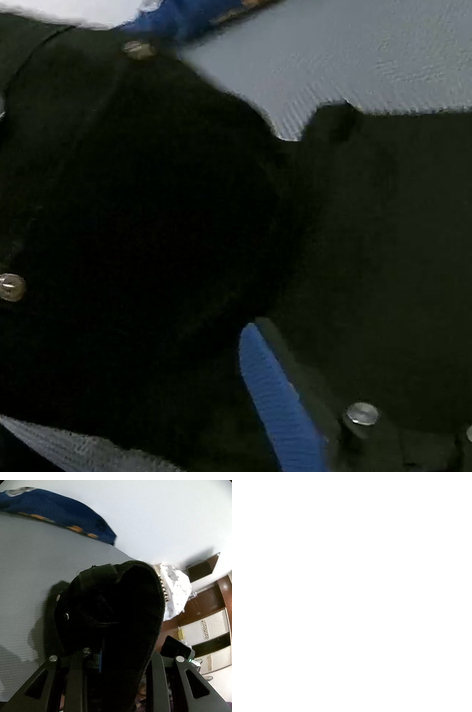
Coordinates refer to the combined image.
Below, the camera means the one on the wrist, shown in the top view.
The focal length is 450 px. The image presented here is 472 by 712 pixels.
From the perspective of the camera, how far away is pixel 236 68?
0.494 meters

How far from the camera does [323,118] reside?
29.4 centimetres

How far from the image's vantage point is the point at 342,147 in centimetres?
27.7

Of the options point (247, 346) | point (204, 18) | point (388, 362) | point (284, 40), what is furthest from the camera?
point (204, 18)

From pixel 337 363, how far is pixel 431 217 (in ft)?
0.292

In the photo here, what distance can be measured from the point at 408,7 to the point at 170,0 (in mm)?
359

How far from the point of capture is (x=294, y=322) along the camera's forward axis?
22.4 centimetres

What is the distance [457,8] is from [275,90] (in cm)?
19.2

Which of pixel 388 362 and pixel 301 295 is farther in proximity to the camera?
pixel 301 295

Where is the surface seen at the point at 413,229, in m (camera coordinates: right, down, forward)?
(0.095, -0.002, 0.226)

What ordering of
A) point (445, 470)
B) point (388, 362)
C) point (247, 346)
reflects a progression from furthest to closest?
point (388, 362) → point (247, 346) → point (445, 470)

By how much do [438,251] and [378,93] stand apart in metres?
0.154

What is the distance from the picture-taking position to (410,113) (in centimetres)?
27.0

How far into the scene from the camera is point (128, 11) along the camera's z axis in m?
0.729

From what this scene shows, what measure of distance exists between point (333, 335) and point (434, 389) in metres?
0.060

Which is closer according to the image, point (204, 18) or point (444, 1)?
point (444, 1)

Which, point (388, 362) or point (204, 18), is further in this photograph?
point (204, 18)

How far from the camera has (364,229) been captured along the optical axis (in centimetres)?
23.9

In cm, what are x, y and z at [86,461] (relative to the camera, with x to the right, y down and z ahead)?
(-9.2, 15.8, 26.9)

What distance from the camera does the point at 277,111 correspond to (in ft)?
1.278

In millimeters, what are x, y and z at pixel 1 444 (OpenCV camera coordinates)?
(-209, 207, 354)

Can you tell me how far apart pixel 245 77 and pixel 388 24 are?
17.2 cm

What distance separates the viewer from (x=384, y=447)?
0.074 metres
